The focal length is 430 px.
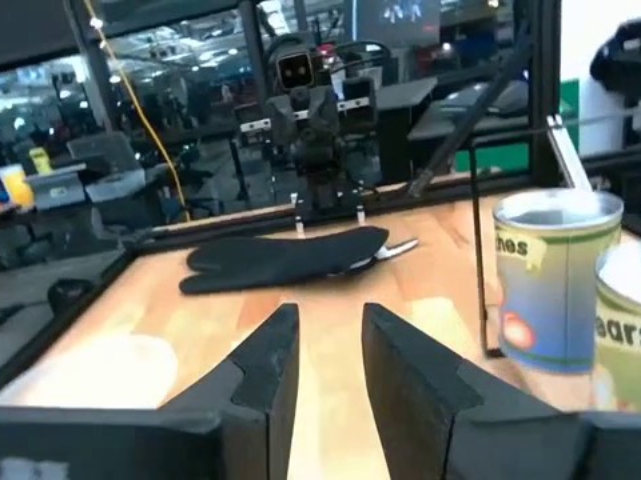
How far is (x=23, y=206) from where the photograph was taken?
201.3 cm

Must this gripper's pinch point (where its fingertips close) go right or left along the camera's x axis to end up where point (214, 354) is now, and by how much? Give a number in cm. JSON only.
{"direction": "left", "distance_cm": 11.2}

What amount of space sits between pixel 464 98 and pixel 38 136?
3.348 metres

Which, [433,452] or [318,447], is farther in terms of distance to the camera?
[318,447]

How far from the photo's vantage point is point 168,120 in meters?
3.370

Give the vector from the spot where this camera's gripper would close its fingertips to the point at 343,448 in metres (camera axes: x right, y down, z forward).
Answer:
(0.014, 0.126, 0.191)

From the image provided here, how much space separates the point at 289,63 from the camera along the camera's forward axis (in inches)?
21.90

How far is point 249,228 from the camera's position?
0.774 metres

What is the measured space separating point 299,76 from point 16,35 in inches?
130.32

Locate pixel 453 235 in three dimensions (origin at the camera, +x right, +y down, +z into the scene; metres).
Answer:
(0.186, -0.006, 0.624)

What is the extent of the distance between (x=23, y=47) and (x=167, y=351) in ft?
11.393

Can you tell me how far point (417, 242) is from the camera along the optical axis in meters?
0.614

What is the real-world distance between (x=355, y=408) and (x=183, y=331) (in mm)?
248

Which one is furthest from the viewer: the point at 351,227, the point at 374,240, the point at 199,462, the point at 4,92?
the point at 4,92

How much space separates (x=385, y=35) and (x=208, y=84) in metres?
2.551

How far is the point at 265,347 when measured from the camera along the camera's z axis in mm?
78

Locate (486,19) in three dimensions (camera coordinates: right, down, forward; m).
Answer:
(1.173, -1.566, 3.154)

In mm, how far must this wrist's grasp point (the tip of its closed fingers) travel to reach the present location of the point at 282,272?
450

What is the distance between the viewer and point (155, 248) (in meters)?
0.779

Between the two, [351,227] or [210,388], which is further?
[351,227]

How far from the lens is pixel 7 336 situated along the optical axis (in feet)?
8.195

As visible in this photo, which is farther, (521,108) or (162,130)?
(162,130)

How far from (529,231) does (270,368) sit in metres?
0.226

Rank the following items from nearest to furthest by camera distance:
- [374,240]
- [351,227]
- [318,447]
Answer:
[318,447] < [374,240] < [351,227]

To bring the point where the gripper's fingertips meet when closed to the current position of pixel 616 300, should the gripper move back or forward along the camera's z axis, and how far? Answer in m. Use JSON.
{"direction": "forward", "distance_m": 0.073}

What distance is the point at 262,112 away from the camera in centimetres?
57.1

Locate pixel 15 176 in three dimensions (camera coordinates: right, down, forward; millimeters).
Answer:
(-1511, -315, 2022)
